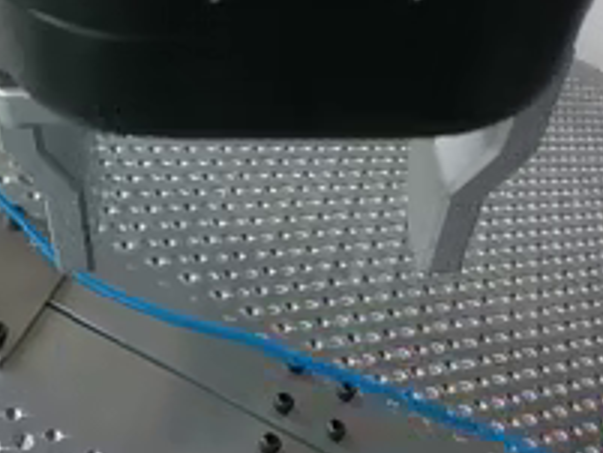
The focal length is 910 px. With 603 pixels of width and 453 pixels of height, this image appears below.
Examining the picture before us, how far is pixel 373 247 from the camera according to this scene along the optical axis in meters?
0.611

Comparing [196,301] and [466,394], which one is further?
[466,394]

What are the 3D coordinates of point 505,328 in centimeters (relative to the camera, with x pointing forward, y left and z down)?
(60.7, -12.9, 6.5)

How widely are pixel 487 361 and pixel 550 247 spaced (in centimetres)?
17.2

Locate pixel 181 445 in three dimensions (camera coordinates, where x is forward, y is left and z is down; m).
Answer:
(0.421, 0.056, 0.102)

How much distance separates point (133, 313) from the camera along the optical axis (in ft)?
1.539

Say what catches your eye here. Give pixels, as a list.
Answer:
- blue cable (292,355)

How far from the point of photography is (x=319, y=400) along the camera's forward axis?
0.484 meters

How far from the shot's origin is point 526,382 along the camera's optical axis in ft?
1.884

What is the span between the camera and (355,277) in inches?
22.73

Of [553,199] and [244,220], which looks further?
[553,199]

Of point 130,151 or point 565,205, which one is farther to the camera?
point 565,205

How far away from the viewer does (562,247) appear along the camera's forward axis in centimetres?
72.0

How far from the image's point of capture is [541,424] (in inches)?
21.70

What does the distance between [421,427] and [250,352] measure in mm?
100

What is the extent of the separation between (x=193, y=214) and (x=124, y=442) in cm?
18.2

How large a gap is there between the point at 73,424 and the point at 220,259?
0.160 m

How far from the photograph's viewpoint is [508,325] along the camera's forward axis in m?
0.611
